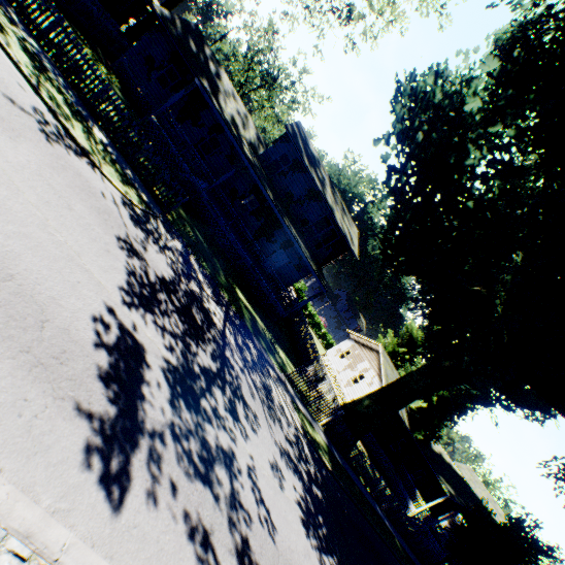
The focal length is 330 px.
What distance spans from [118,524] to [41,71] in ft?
43.3

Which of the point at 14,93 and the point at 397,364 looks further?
the point at 397,364

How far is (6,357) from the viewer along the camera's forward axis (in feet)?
13.9

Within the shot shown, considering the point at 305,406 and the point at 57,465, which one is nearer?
the point at 57,465

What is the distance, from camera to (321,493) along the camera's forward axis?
41.1 feet

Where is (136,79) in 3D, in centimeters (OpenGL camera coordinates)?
(-1006, 1388, -2296)

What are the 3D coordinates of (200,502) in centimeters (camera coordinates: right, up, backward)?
(-156, -419, -604)

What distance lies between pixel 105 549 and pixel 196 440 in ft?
10.3

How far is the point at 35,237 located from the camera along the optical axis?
6084 millimetres

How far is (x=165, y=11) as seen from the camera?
72.1ft

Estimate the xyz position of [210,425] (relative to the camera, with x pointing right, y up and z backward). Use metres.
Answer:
(-1.78, -3.56, -7.99)

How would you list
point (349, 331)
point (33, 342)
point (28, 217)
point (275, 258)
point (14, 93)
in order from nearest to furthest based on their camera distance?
point (33, 342)
point (28, 217)
point (14, 93)
point (275, 258)
point (349, 331)

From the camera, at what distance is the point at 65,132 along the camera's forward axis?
1002 centimetres

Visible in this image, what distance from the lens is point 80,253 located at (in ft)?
23.4

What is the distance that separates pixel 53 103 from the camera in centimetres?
1009

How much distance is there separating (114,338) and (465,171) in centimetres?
1388

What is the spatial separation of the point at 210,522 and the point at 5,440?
4.03 meters

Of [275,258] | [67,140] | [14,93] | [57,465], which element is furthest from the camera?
[275,258]

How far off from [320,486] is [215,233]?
16.7m

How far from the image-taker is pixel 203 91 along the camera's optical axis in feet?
62.7

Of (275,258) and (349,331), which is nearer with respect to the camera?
(275,258)

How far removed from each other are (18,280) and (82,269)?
174 cm

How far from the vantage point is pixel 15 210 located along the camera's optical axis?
6020mm
